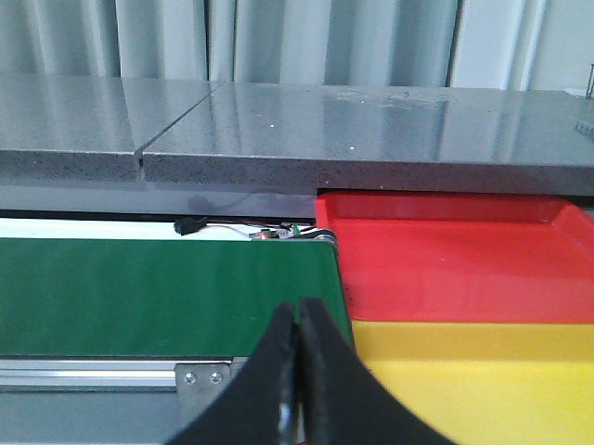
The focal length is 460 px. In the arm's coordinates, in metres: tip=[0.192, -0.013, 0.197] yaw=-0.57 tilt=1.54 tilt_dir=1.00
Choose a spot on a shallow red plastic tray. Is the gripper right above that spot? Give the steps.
Shallow red plastic tray: pixel (425, 257)
Going straight down, the gripper lands: below the image
Gap right in the image ≈ 0.144 m
Gap up in the image ≈ 0.369 m
Image right, in the arm's axes = (cos(yaw), sin(yaw)) = (cos(-0.57), sin(-0.57)) = (0.842, -0.540)
Image up, in the arm's axes = (-sin(yaw), cos(yaw)) = (0.540, 0.842)
Move = gap right × image right + gap up × image up = 0.144 × (0.842, -0.540) + 0.369 × (0.540, 0.842) = (0.321, 0.233) m
Target = tip + move = (0.192, -0.013) + (0.321, 0.233) = (0.513, 0.220) m
Length of the move = √(0.321² + 0.233²) = 0.397 m
Lined up (within 0.02 m)? 0.397 ≥ 0.02, so no
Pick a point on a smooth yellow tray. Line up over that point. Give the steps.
Smooth yellow tray: pixel (489, 384)
Going straight down, the gripper lands: below the image
Gap right in the image ≈ 0.145 m
Gap up in the image ≈ 0.182 m
Image right, in the arm's axes = (cos(yaw), sin(yaw)) = (cos(-0.57), sin(-0.57)) = (0.842, -0.540)
Image up, in the arm's axes = (-sin(yaw), cos(yaw)) = (0.540, 0.842)
Move = gap right × image right + gap up × image up = 0.145 × (0.842, -0.540) + 0.182 × (0.540, 0.842) = (0.220, 0.075) m
Target = tip + move = (0.192, -0.013) + (0.220, 0.075) = (0.412, 0.062) m
Length of the move = √(0.220² + 0.075²) = 0.232 m
Lined up to begin with (within 0.02 m)? 0.232 ≥ 0.02, so no
